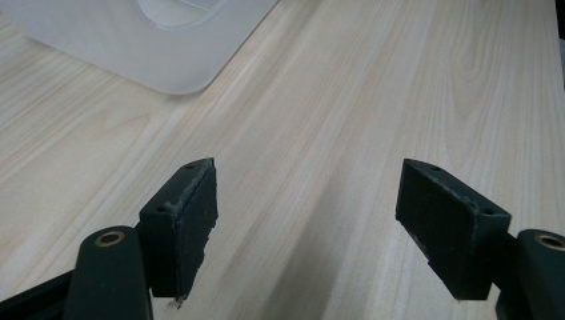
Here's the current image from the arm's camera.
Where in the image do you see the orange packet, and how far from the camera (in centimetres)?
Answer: No orange packet in view, so I can't say.
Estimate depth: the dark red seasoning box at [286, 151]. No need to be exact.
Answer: This photo doesn't show any dark red seasoning box.
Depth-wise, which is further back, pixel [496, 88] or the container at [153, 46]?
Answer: Pixel [496, 88] lies farther out.
